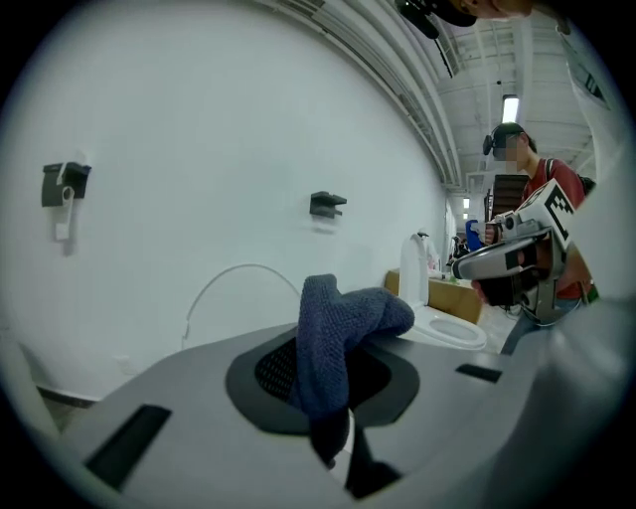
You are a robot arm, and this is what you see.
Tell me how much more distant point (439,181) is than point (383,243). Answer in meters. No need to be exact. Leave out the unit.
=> 1.6
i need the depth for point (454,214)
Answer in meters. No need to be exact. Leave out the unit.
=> 4.3
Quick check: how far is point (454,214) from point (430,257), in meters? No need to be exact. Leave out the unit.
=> 5.0
